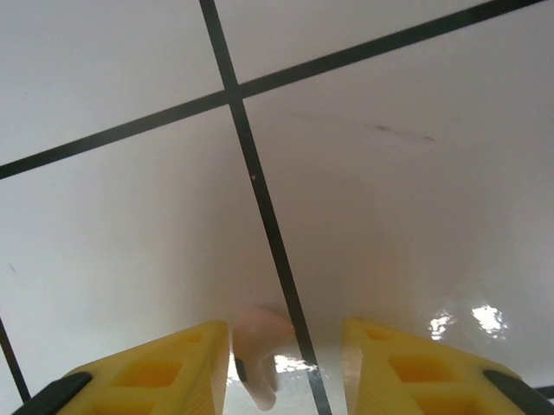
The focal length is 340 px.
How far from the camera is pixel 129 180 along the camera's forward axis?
0.10 meters

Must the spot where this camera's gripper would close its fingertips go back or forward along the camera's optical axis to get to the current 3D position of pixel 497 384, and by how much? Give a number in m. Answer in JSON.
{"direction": "back", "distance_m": 0.035}

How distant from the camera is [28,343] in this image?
113 millimetres

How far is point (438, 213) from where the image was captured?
3.48 inches

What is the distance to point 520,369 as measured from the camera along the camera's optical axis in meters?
0.09

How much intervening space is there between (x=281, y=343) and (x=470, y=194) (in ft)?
0.21

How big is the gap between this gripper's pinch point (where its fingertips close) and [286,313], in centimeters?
0.7

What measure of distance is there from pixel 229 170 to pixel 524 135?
0.07 meters

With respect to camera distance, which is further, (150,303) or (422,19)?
(150,303)

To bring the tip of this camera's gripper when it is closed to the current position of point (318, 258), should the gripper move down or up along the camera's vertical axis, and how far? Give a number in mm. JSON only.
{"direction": "up", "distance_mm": 21}

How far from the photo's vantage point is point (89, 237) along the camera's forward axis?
10.4 cm

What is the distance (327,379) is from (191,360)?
0.160ft

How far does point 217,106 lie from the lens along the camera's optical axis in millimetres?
92

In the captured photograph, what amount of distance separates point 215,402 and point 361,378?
1.32 inches

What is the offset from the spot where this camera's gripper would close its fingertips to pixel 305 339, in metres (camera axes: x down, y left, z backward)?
(0.003, -0.006, -0.005)

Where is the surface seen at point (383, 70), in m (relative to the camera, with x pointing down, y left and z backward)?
(-0.035, -0.027, -0.085)

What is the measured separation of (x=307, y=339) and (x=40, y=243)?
0.09 metres

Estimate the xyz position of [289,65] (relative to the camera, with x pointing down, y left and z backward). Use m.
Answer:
(-0.038, -0.003, -0.088)

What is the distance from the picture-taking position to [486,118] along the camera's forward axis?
83mm

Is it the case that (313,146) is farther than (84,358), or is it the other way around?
(84,358)

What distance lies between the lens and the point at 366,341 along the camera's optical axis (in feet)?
0.24

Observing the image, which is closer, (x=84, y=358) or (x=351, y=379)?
(x=351, y=379)

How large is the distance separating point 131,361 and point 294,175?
0.06m

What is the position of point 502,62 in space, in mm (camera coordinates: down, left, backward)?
(-36, -54, -81)

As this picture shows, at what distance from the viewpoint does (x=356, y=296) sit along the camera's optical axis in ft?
0.31
